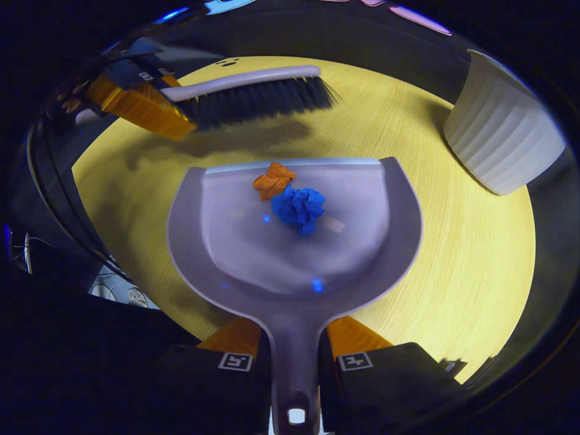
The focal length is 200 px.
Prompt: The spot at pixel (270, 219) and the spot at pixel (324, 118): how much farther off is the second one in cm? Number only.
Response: 5.5

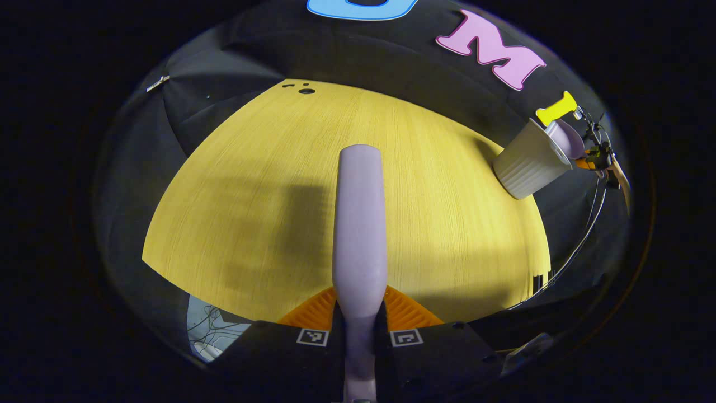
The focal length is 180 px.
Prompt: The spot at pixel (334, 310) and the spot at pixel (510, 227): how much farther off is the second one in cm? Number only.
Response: 22.2

